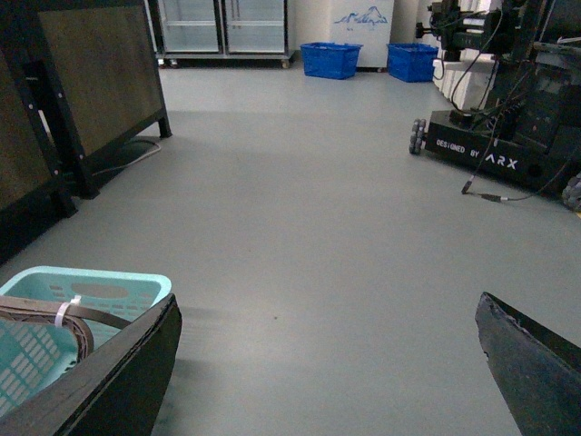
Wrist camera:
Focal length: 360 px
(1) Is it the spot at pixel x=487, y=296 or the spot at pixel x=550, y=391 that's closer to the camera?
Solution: spot at pixel x=550, y=391
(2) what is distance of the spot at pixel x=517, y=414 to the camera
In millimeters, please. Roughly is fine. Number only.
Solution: 85
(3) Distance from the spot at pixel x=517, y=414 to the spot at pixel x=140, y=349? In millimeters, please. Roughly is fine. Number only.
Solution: 88
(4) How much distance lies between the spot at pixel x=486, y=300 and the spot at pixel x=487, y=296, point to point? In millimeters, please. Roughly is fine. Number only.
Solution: 2
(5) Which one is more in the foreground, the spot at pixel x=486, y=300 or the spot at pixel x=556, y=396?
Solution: spot at pixel x=556, y=396
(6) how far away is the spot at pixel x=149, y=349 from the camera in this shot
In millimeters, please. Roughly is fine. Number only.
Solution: 81
